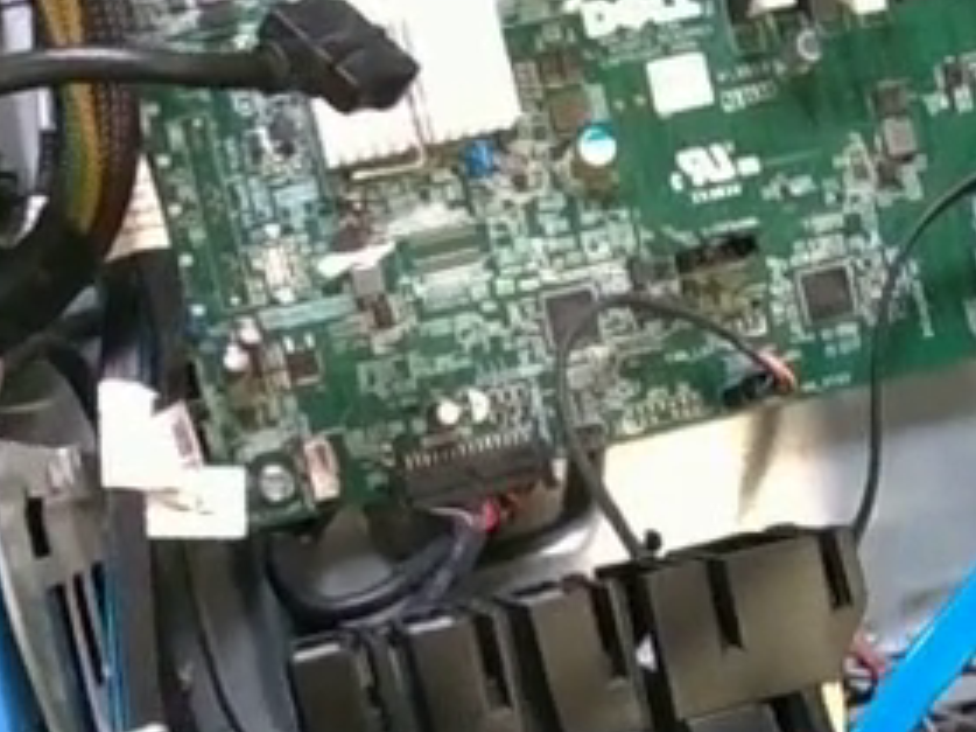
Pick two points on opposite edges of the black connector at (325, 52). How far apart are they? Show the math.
Actual size ~ 2.6 cm
Edge pixels: (273, 12), (392, 105)
Size in the image = sqrt((392 - 273)**2 + (105 - 12)**2) = 151 px
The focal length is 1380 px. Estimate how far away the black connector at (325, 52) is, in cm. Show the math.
Distance = focal length * actual size / size in the image = 1380 * 2.6 / 151 = 23.8 cm
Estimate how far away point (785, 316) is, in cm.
31.2
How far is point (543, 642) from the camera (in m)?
0.233
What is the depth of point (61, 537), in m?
0.221
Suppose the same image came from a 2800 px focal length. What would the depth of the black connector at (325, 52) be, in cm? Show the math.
Distance = focal length * actual size / size in the image = 2800 * 2.6 / 151 = 48.2 cm
